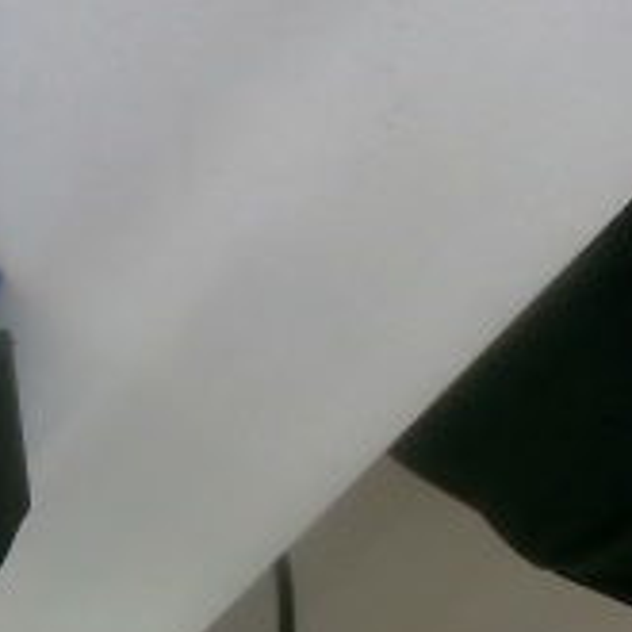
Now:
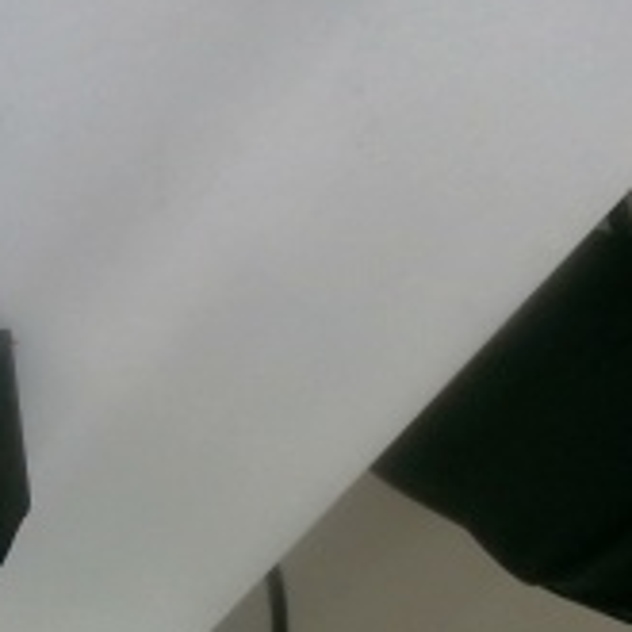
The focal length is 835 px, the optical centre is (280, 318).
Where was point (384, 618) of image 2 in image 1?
[389, 601]
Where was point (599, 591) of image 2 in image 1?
[610, 577]
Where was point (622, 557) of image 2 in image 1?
out of view
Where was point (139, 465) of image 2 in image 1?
[159, 442]
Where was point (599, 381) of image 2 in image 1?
[616, 367]
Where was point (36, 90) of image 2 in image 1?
[63, 64]
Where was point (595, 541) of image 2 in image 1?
[608, 527]
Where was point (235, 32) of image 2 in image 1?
[264, 8]
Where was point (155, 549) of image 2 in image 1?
[173, 526]
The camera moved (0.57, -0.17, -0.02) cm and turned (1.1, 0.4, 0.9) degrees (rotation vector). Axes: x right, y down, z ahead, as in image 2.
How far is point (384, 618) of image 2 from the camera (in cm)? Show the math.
Same point in image 1: (389, 601)
Lens distortion: small
Corrected for the turn = (389, 601) rotated by (-1.1, -0.4, -0.9) degrees = (388, 617)
Shift in x = 388 - 384 = 4 px, too small to triangulate
Depth ~ 108.9 cm
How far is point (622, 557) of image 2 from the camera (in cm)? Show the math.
Same point in image 1: out of view, so can't triangulate
Depth ~ 42.5 cm
